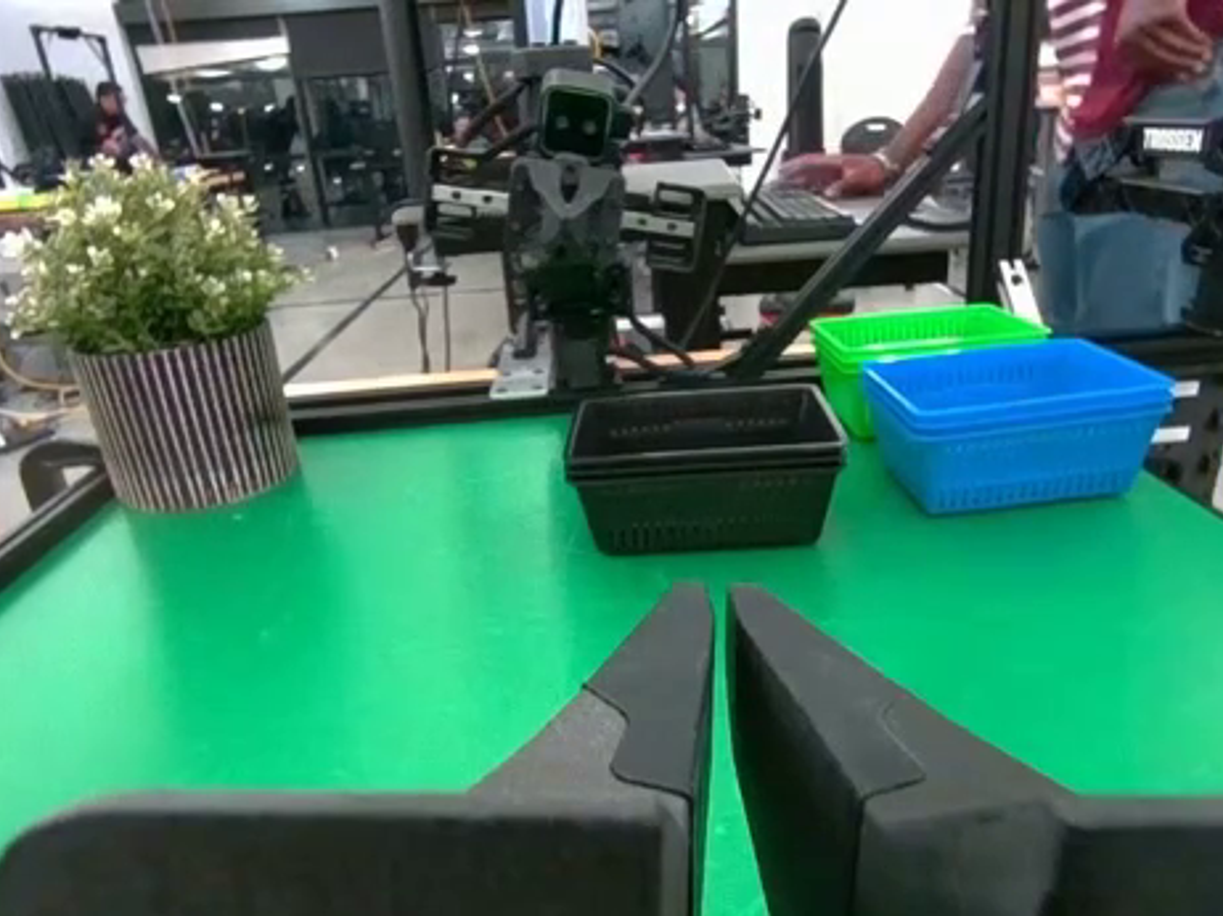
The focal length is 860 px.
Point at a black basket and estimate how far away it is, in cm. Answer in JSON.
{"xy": [702, 467], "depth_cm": 46.4}
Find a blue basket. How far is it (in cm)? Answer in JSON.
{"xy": [1015, 424], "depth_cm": 48.0}
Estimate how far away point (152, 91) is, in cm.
368.3
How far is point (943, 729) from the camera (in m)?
0.068
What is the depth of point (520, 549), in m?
0.512
